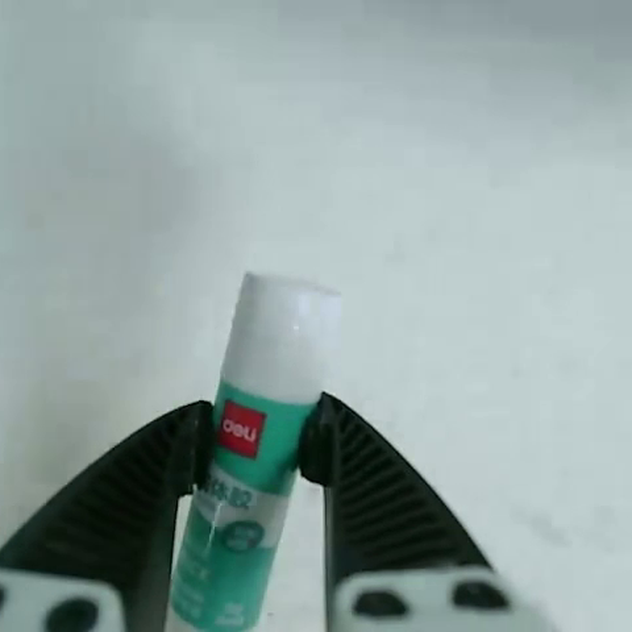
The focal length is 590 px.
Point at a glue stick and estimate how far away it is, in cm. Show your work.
Pixel: (263, 395)
Edges: (214, 450), (297, 470)
Size in the image = √((297 − 214)² + (470 − 450)²) = 85 px
True size ≈ 2.0 cm
Distance = focal length × true size ÷ size in the image = 590 × 2.0 ÷ 85 = 13.9 cm
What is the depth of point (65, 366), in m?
0.226
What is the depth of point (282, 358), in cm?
12.9
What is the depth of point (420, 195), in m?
0.215
